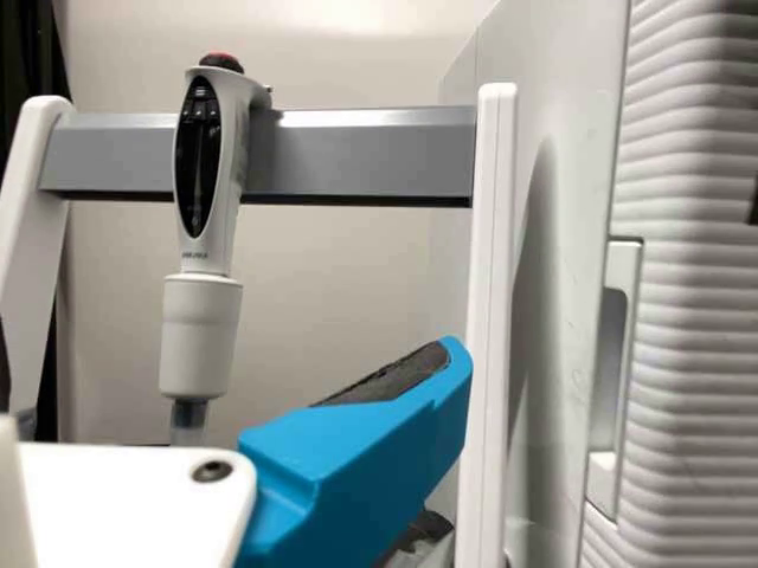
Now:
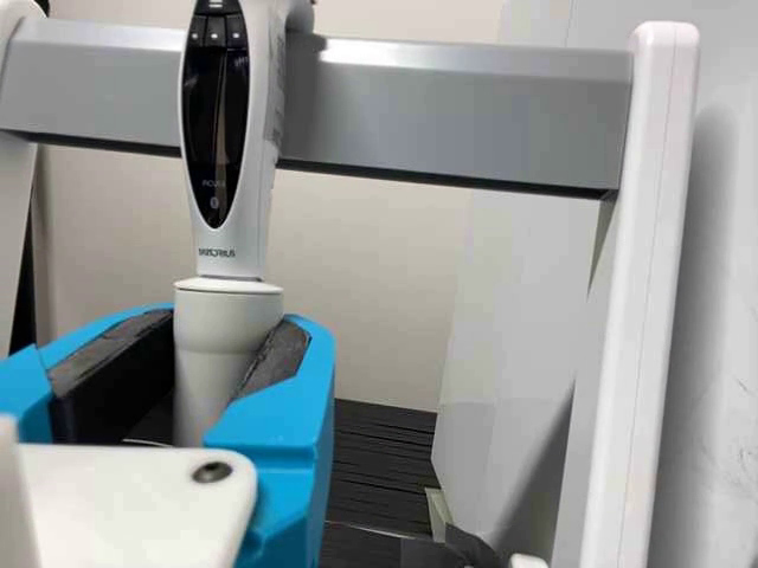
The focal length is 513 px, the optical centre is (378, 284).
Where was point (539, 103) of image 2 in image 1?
[416, 143]
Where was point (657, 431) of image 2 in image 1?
[507, 356]
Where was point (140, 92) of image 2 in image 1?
[145, 157]
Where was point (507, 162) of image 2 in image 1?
[398, 184]
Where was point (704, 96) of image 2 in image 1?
[539, 131]
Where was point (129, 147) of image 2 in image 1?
[137, 195]
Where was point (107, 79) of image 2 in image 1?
[121, 150]
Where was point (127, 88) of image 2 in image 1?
[135, 154]
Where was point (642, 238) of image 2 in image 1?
[487, 226]
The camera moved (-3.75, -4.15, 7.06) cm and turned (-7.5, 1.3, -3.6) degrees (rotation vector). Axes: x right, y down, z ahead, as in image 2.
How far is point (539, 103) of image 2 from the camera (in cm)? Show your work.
Match in image 1: (416, 143)
Lens distortion: small
With the camera's turn undone = (416, 143) rotated by (7.5, -1.3, 3.6) degrees = (417, 70)
Shift in x = 417 - 539 = -122 px
Pixels from centre = 417 - 378 = 39 px
Depth = (focal length * move right - pixels from centre * move ahead) / shift = (513 * (-3.75) - 39 * 7.06) / (-122) = (-1923.75 - 275.34) / (-122) = -2199.09 / (-122) = 18.0 cm
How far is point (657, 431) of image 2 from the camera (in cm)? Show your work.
Match in image 1: (507, 356)
Lens distortion: small
With the camera's turn undone = (507, 356) rotated by (7.5, -1.3, 3.6) degrees = (491, 296)
Shift in x = 491 - 657 = -166 px
Pixels from centre = 491 - 378 = 113 px
Depth = (focal length * move right - pixels from centre * move ahead) / shift = (513 * (-3.75) - 113 * 7.06) / (-166) = (-1923.75 - 797.78) / (-166) = -2721.53 / (-166) = 16.4 cm
